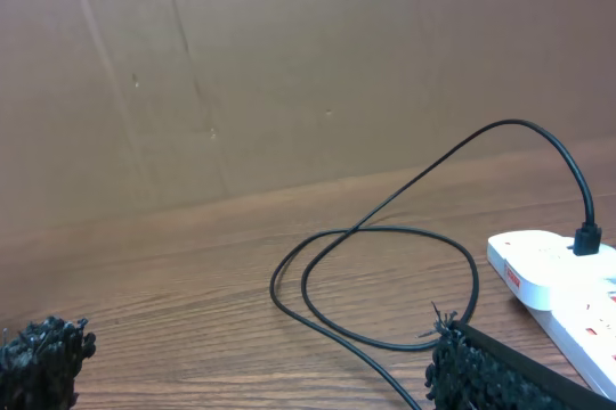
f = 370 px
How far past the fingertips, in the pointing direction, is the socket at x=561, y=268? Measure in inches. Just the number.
5.8
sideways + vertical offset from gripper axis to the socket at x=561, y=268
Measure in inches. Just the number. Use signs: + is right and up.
[8.4, -3.1]
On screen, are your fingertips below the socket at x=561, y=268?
yes
